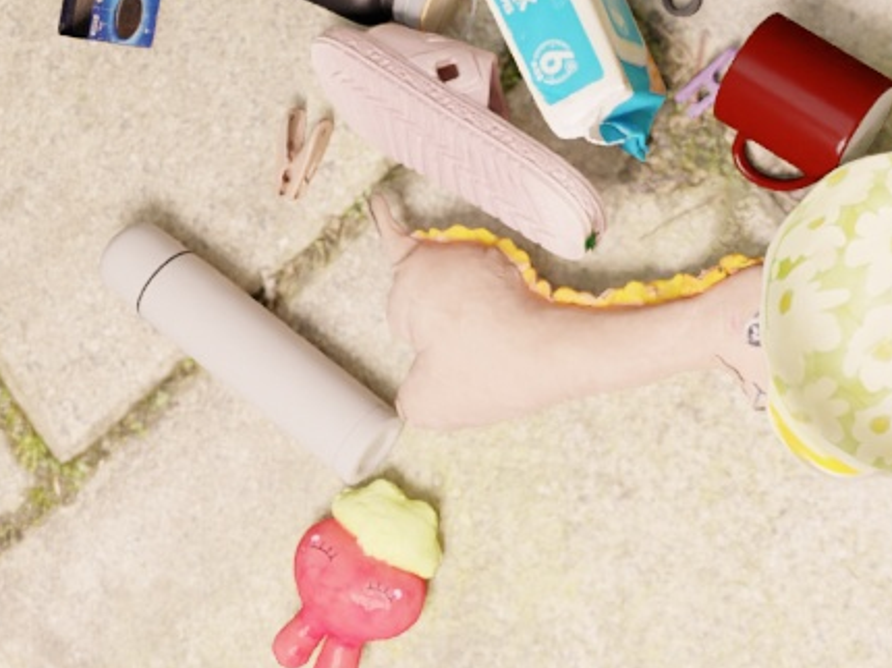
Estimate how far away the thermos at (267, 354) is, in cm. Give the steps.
Opposite edges: (110, 241), (384, 459)
Real size across the view ≈ 22.3 cm
Size in the image = √((384 - 110)² + (459 - 241)²) = 350 px
Focal length ≈ 1900 px
Depth = focal length · real size / size in the image = 1900 · 22.3 / 350 = 121.1 cm
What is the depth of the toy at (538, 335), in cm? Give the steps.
Opposite edges: (387, 313), (761, 292)
Real size across the view ≈ 22.6 cm
Size in the image = √((761 - 387)² + (313 - 292)²) = 375 px
Depth = focal length · real size / size in the image = 1900 · 22.6 / 375 = 114.5 cm
